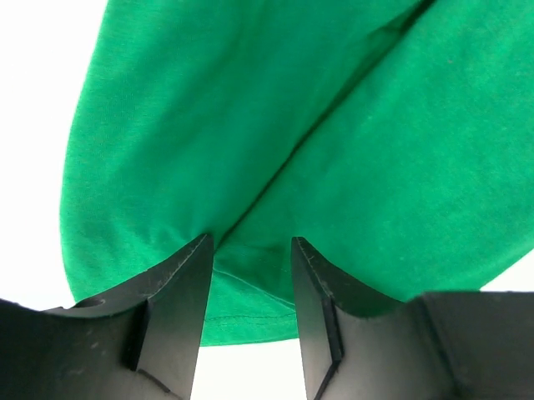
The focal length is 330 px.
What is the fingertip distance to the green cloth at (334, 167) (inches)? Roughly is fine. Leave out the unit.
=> 2
